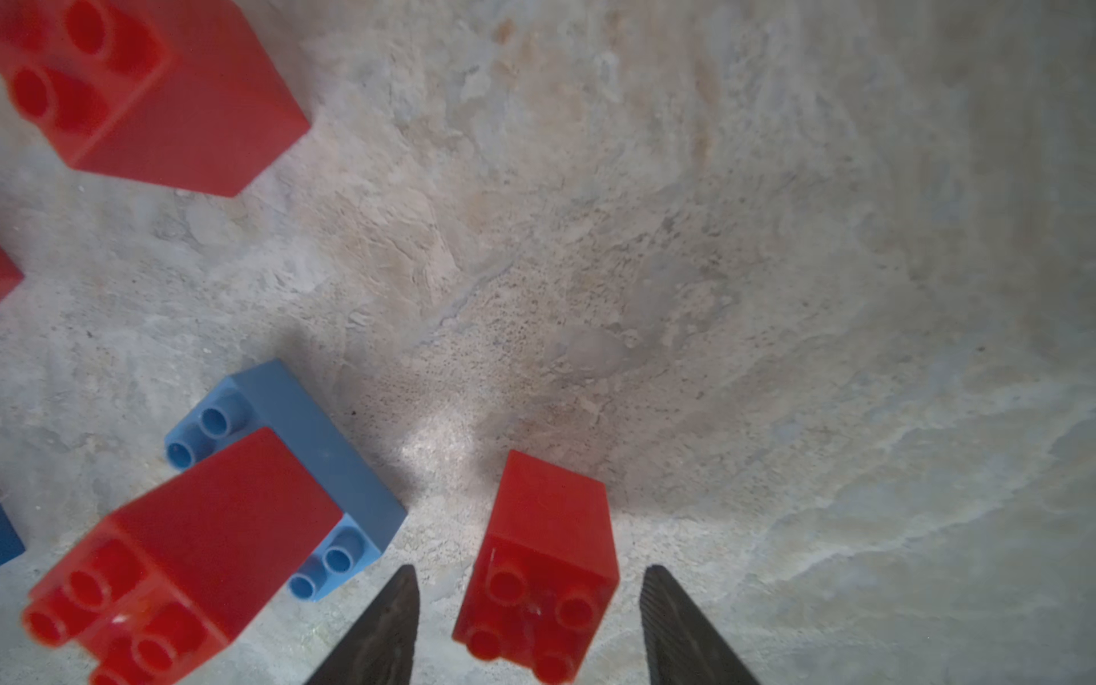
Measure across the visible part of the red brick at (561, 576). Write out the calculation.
Real size ≈ 3.1 cm
Opposite edges: (478, 551), (614, 593)
Size in pixels = √((614 - 478)² + (593 - 551)²) = 142 px
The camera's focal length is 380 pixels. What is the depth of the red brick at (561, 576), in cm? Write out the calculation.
Distance = focal length × real size / size in pixels = 380 × 3.1 / 142 = 8.3 cm
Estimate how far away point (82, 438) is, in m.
0.135
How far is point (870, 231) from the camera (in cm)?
9.7
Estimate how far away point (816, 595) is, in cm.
12.4
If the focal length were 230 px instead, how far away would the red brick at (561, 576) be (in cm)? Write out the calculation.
Distance = focal length × real size / size in pixels = 230 × 3.1 / 142 = 5.0 cm
